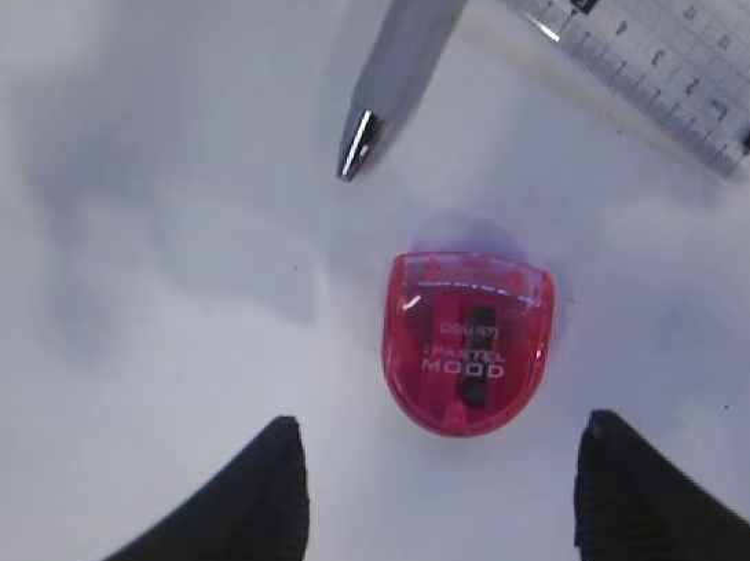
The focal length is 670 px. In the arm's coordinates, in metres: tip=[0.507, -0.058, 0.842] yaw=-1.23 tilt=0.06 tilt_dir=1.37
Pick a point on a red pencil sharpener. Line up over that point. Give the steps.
Red pencil sharpener: pixel (469, 316)
Going straight down, the gripper lands at: (440, 362)
Error right in the image ≈ 0.007 m
Error up in the image ≈ 0.009 m
Image right, in the arm's axes = (cos(yaw), sin(yaw)) = (cos(-1.23), sin(-1.23)) = (0.334, -0.942)
Image up, in the arm's axes = (-sin(yaw), cos(yaw)) = (0.942, 0.334)
Move = error right × image right + error up × image up = 0.007 × (0.334, -0.942) + 0.009 × (0.942, 0.334) = (0.011, -0.004) m
Target = tip + move = (0.507, -0.058) + (0.011, -0.004) = (0.518, -0.062) m
Length of the move = √(0.011² + (-0.004)²) = 0.012 m
Lined up already (within 0.02 m)? 0.012 < 0.02, so yes
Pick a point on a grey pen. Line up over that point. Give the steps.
Grey pen: pixel (423, 14)
Going straight down, the gripper lands at: (440, 362)
Error right in the image ≈ -0.004 m
Error up in the image ≈ 0.069 m
Image right, in the arm's axes = (cos(yaw), sin(yaw)) = (cos(-1.23), sin(-1.23)) = (0.334, -0.942)
Image up, in the arm's axes = (-sin(yaw), cos(yaw)) = (0.942, 0.334)
Move = error right × image right + error up × image up = -0.004 × (0.334, -0.942) + 0.069 × (0.942, 0.334) = (0.064, 0.027) m
Target = tip + move = (0.507, -0.058) + (0.064, 0.027) = (0.571, -0.031) m
Length of the move = √(0.064² + 0.027²) = 0.069 m
Lined up already (within 0.02 m)? 0.069 ≥ 0.02, so no
